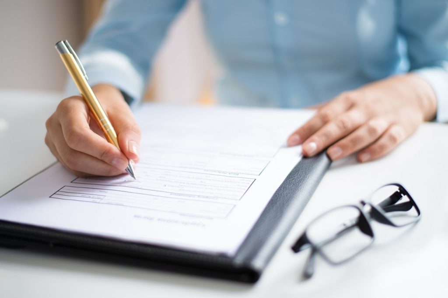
the gold pen @ (89, 94) distance from lens: 60.0 cm.
camera depth of the eyeglasses @ (355, 226): 51.5 cm.
more remote of the eyeglass lens @ (340, 233) and the pen clip @ (75, 58): The pen clip.
